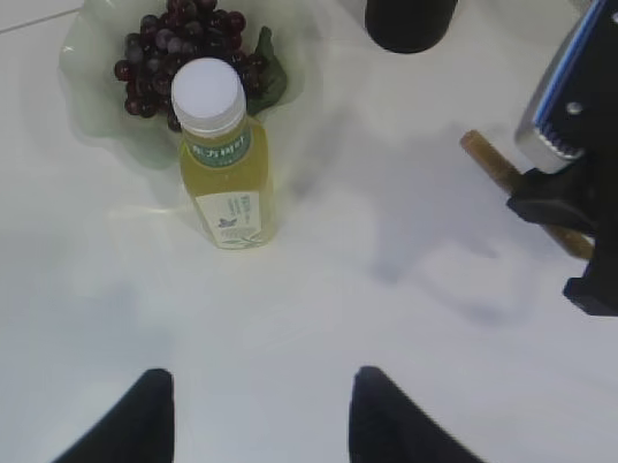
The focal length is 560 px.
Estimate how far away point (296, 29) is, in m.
0.500
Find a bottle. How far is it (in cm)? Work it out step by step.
Position in the image: (224, 164)
Endpoints: (180, 158), (267, 147)
Size in pixels = √((267 - 180)² + (158 - 147)²) = 88 px
True size ≈ 5.7 cm
Depth = focal length · true size / size in pixels = 560 · 5.7 / 88 = 36.3 cm
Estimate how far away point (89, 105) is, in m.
0.501
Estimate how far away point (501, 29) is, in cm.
53.9
